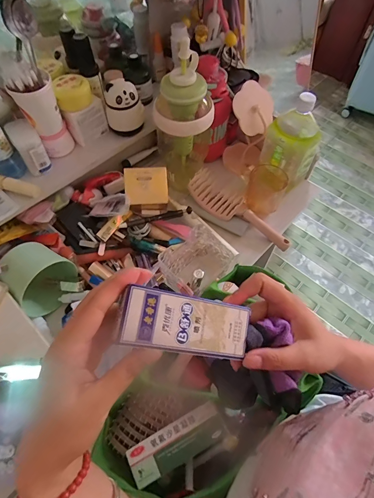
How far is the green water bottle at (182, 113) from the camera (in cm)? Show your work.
Edges: (187, 34), (186, 192)
True size parallel to the image plane ~ 30.1 cm
Apparent size = sqrt((187 - 186)**2 + (192 - 34)**2) = 158 px
Focal length ~ 300 px
Distance = focal length * true size / apparent size = 300 * 30.1 / 158 = 57.2 cm
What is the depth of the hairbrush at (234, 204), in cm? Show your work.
Edges: (200, 168), (283, 251)
True size parallel to the image plane ~ 24.0 cm
Apparent size = sqrt((283 - 200)**2 + (251 - 168)**2) = 117 px
Distance = focal length * true size / apparent size = 300 * 24.0 / 117 = 61.5 cm
